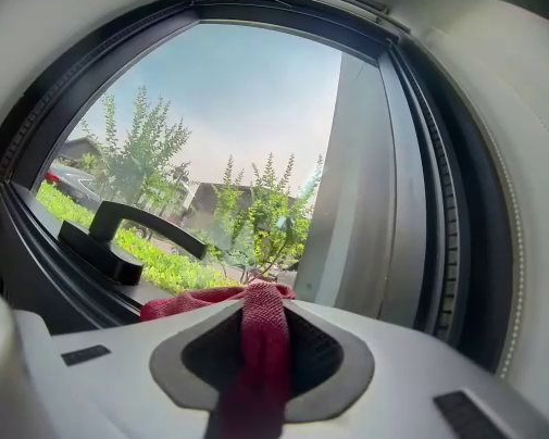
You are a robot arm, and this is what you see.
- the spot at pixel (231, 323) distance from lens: 7 centimeters.
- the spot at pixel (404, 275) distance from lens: 15 centimeters.
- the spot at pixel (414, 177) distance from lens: 18 centimeters.
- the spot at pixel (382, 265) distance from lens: 20 centimeters.
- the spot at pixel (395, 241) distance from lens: 19 centimeters.
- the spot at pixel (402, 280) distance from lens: 15 centimeters.
